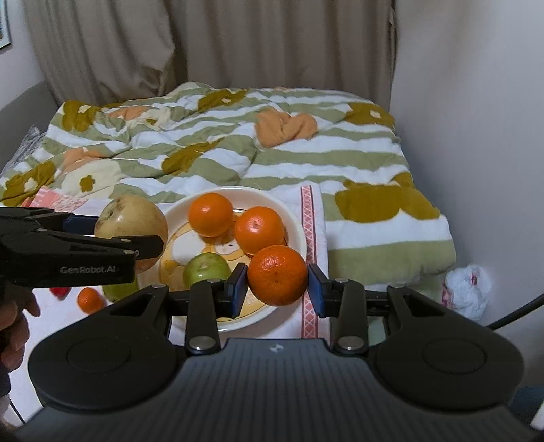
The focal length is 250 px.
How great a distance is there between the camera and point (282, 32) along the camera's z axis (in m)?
1.04

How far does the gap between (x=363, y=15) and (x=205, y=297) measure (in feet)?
4.50

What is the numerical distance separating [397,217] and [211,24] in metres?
1.25

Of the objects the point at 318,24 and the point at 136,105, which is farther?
the point at 136,105

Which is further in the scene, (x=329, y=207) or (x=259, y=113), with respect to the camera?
(x=259, y=113)

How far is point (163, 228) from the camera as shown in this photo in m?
0.21

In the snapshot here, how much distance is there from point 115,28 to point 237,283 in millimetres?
1511

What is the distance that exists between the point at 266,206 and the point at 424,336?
286 mm

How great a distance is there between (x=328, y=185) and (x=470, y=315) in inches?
20.02

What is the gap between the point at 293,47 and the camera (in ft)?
3.64

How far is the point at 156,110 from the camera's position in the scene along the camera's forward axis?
1.02 meters

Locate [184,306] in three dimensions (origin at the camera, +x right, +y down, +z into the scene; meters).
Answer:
(-0.037, 0.039, 0.093)

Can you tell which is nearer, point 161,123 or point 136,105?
point 161,123

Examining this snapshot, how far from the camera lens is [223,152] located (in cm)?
72.0

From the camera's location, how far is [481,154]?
505 mm

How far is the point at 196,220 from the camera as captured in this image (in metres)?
0.30

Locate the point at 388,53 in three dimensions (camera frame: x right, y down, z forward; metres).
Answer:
(0.542, -0.747, 0.960)

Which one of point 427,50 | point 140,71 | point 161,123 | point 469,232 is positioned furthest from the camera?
point 140,71

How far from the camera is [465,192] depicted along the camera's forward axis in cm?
59.9

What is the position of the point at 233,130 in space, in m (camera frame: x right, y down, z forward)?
(-0.146, -0.277, 0.852)

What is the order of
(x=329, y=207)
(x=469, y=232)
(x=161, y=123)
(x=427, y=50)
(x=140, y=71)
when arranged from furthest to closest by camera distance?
(x=140, y=71) > (x=161, y=123) > (x=427, y=50) > (x=469, y=232) > (x=329, y=207)

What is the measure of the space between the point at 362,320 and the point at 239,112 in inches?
40.13

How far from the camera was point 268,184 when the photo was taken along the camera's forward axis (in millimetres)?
681
